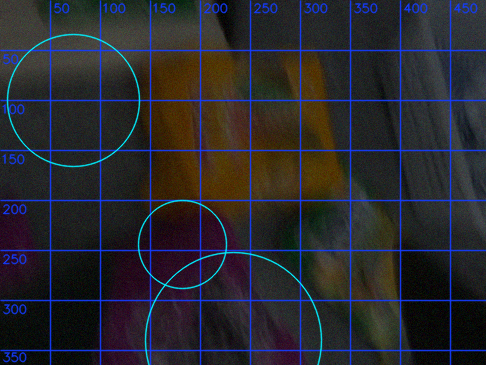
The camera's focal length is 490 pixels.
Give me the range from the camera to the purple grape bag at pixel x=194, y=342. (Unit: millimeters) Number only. 326
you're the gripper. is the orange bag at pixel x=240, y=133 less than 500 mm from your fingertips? yes
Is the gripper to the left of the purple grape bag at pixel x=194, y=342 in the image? no
